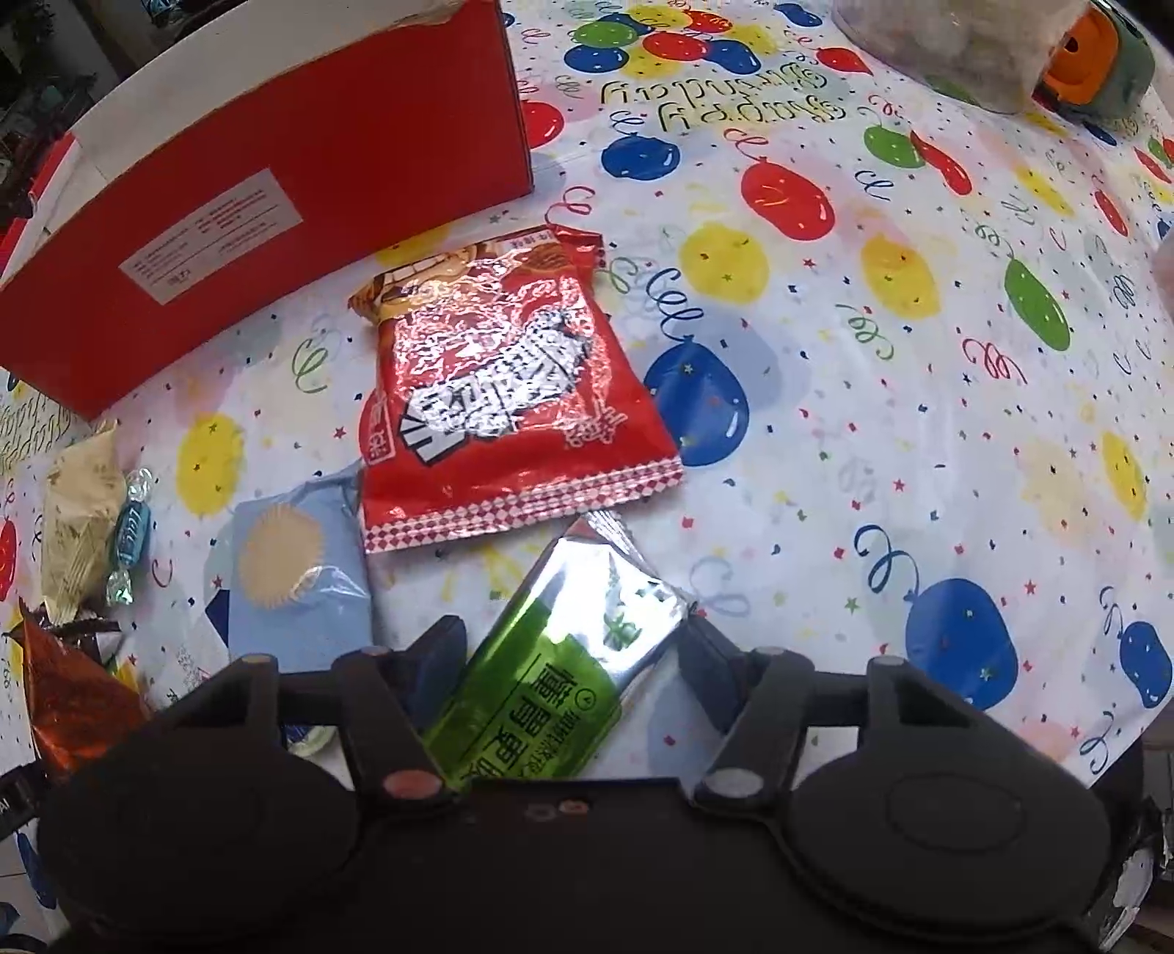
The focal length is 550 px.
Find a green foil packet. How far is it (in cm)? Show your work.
Position in the image: (536, 700)
Opposite edges: (495, 624), (622, 709)
Apparent size = sqrt((622 - 495)**2 + (709 - 624)**2) = 153 px
Physical size ~ 4.3 cm
Distance from the camera = focal length * physical size / apparent size = 550 * 4.3 / 153 = 15.5 cm
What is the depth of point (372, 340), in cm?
20.9
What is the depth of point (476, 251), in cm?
17.5
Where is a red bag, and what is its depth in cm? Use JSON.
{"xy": [507, 412], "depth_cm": 16.7}
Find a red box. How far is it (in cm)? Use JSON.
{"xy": [238, 164], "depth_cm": 14.4}
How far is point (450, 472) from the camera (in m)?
0.17
